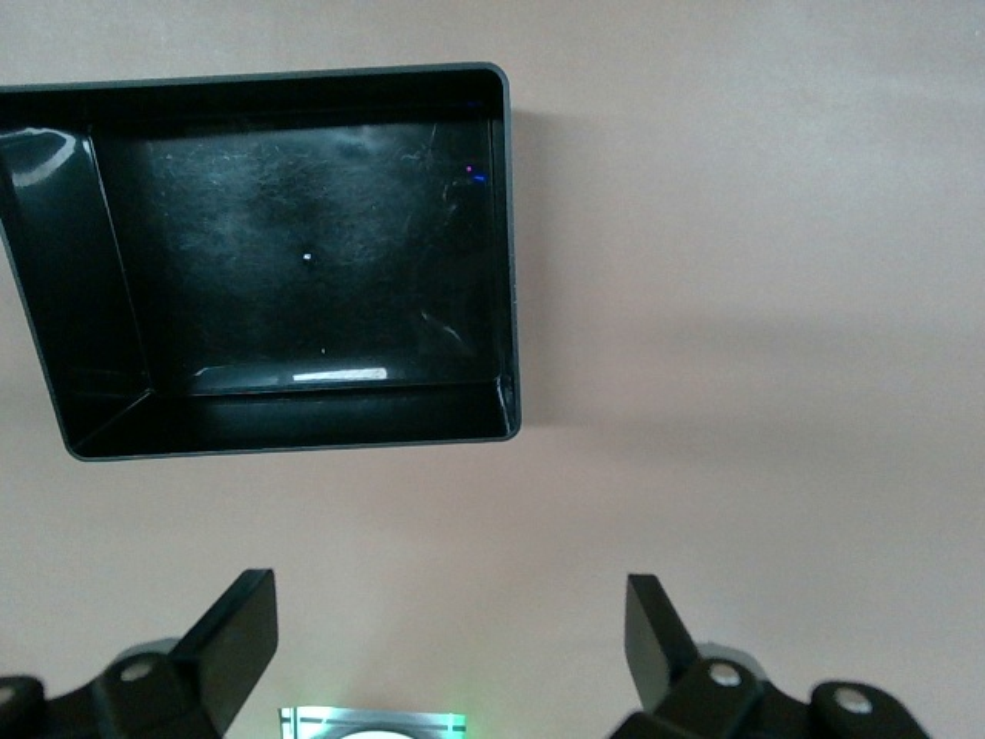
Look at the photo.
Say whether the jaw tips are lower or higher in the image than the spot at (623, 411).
Lower.
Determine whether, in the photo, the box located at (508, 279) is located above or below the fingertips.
Above.
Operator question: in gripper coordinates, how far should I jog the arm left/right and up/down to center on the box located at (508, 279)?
Right by 21 mm, then up by 94 mm.
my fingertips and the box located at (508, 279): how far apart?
~266 mm.
